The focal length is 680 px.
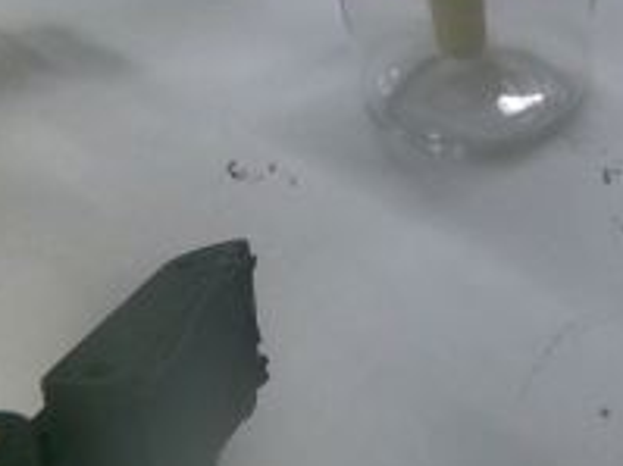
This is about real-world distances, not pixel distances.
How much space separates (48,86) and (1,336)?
14.9 centimetres

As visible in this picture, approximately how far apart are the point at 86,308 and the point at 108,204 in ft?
0.160

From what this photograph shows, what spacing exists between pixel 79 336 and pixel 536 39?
0.536 feet

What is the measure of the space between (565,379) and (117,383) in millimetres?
126

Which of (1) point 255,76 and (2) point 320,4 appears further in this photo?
(2) point 320,4

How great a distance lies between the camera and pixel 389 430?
165 millimetres

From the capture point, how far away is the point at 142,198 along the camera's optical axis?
0.256 m

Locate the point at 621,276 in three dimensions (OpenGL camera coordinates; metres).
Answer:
(0.087, -0.012, -0.179)

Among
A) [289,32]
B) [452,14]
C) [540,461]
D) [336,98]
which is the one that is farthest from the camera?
[289,32]

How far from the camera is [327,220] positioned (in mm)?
225

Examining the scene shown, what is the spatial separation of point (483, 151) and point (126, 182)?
0.130m

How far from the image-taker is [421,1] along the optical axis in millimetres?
196

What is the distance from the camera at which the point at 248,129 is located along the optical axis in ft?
0.894

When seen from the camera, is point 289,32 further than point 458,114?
Yes

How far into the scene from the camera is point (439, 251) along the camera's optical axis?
7.99 inches

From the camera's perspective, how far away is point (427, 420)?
0.165 meters

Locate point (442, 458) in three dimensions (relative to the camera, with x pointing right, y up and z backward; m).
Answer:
(0.031, -0.053, -0.156)

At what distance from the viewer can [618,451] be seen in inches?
5.73

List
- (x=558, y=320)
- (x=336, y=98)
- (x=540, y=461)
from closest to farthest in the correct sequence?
1. (x=540, y=461)
2. (x=558, y=320)
3. (x=336, y=98)

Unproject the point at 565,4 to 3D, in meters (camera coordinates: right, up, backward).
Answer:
(0.078, 0.071, -0.200)

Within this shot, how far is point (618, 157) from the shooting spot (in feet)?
0.698

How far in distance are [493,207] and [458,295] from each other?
37 mm

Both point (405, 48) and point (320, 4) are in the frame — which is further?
point (320, 4)
